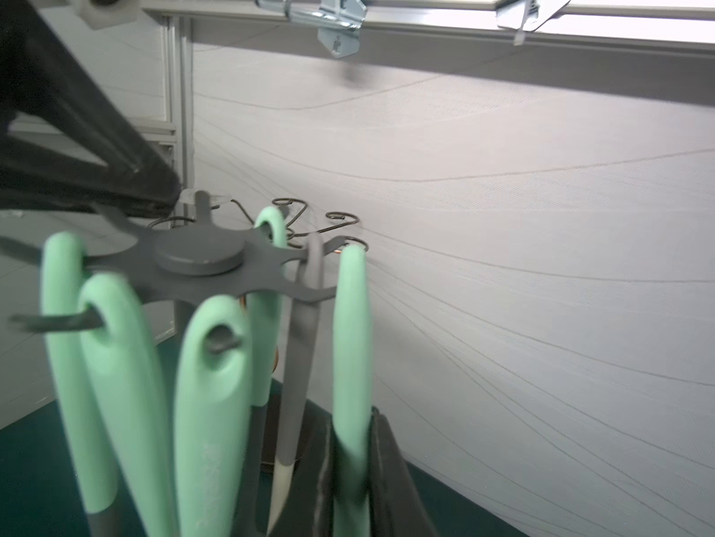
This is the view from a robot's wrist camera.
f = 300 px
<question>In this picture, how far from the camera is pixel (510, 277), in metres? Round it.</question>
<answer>0.40 m</answer>
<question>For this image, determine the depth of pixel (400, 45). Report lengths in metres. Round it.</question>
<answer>0.37 m</answer>
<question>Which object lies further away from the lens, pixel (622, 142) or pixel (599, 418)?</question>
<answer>pixel (599, 418)</answer>
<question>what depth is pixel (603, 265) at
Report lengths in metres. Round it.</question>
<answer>0.35 m</answer>
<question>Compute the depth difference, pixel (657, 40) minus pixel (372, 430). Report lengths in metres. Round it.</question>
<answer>0.17 m</answer>
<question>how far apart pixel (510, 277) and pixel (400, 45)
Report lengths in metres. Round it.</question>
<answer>0.31 m</answer>
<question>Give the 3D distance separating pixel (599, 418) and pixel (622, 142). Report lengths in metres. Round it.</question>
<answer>0.31 m</answer>
